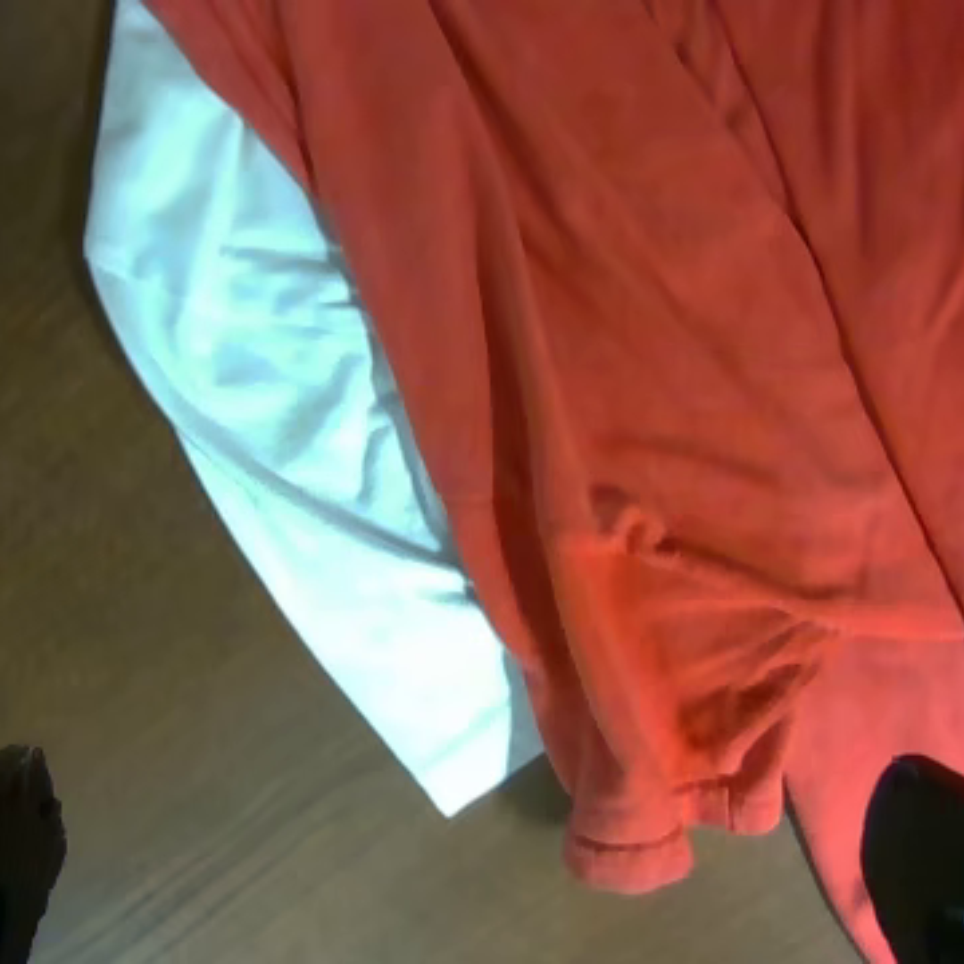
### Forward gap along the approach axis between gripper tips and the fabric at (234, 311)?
~18.7 centimeters

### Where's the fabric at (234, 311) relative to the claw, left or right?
left

